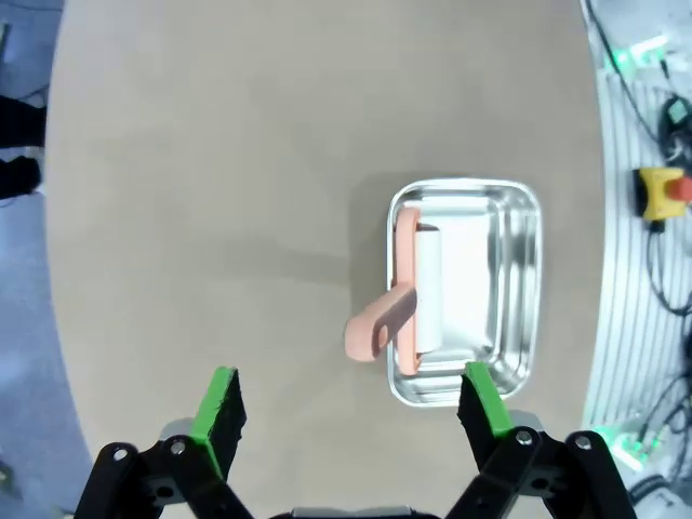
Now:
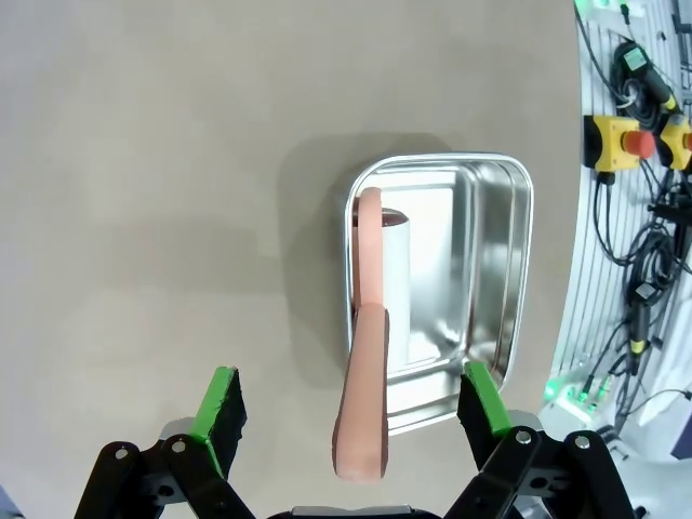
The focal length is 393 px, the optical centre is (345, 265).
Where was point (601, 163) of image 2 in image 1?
[648, 212]
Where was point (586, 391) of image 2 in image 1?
[640, 441]
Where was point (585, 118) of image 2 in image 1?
[634, 172]
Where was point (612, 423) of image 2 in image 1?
[664, 473]
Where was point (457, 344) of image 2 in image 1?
[491, 349]
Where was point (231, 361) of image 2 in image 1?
[304, 337]
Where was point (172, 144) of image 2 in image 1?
[278, 171]
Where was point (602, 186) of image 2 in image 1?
[654, 236]
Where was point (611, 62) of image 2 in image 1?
[658, 118]
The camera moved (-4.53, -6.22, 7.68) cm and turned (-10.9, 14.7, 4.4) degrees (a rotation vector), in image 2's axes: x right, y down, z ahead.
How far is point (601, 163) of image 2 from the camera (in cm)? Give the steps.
Match in image 1: (648, 212)
Lens distortion: too large to triangulate
Depth ≈ 45.9 cm
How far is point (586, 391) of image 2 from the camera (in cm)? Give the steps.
Match in image 1: (640, 441)
Lens distortion: too large to triangulate
Depth ≈ 58.6 cm
